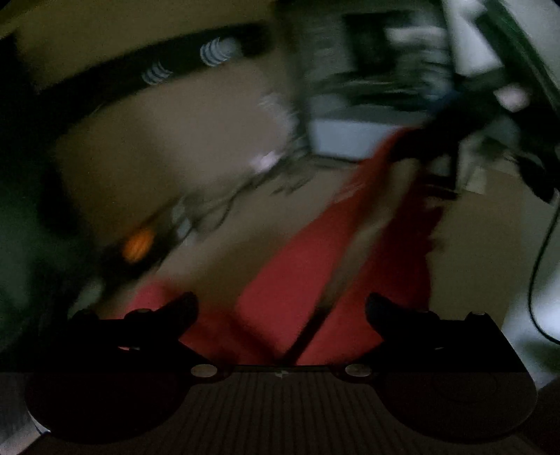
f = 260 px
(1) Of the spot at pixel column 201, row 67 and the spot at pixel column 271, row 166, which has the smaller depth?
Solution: the spot at pixel column 201, row 67
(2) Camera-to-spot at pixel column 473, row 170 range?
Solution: around 16.0 inches
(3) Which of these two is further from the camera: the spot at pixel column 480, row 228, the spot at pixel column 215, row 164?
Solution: the spot at pixel column 215, row 164
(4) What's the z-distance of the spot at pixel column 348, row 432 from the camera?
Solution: around 1.6 inches
